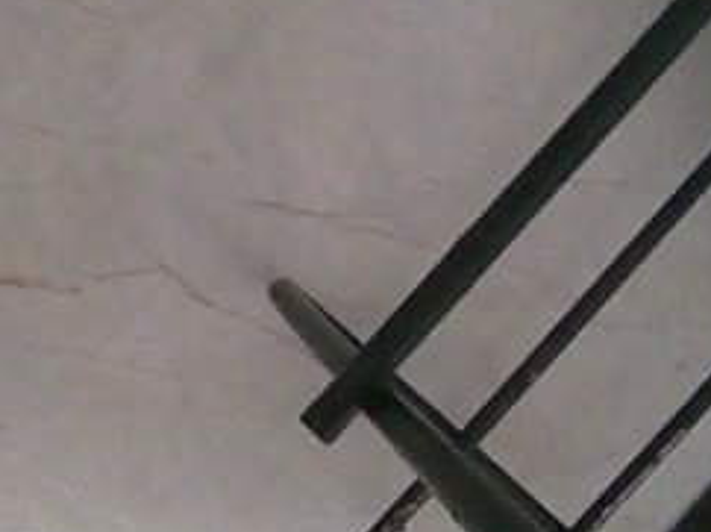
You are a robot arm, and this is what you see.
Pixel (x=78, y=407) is 0.0 centimetres above the countertop.
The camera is 15.9 centimetres above the countertop.
